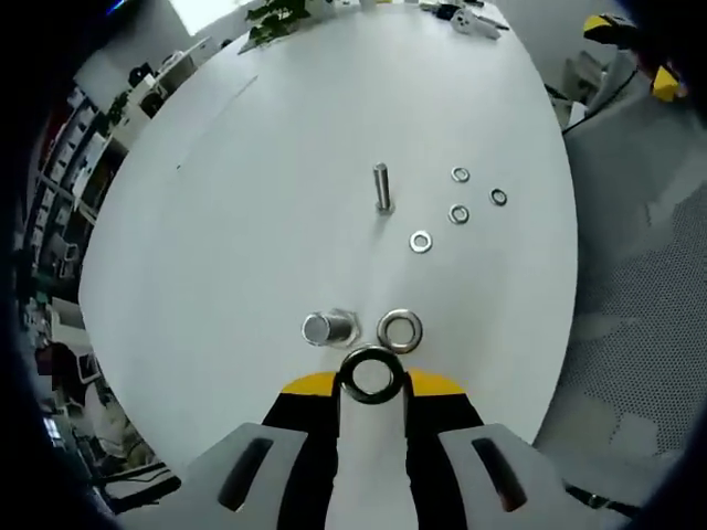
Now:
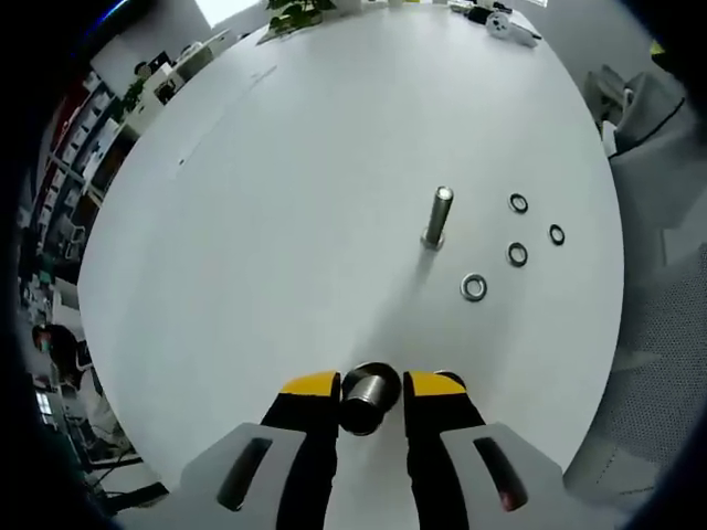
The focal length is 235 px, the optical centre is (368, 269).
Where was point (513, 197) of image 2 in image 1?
[456, 170]
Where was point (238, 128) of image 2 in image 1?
[226, 134]
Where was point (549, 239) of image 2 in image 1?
[491, 200]
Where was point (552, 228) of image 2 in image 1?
[494, 191]
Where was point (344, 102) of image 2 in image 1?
[315, 106]
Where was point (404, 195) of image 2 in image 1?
[362, 177]
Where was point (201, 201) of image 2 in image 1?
[199, 197]
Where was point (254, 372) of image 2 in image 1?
[248, 328]
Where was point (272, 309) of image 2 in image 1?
[262, 274]
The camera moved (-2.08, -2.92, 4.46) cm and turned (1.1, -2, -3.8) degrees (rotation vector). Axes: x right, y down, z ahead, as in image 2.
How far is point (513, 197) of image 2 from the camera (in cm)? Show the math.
Match in image 1: (456, 170)
Lens distortion: too large to triangulate
Estimated depth ≈ 16.6 cm
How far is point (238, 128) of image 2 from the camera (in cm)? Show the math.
Match in image 1: (226, 134)
Lens distortion: too large to triangulate
Estimated depth ≈ 24.4 cm
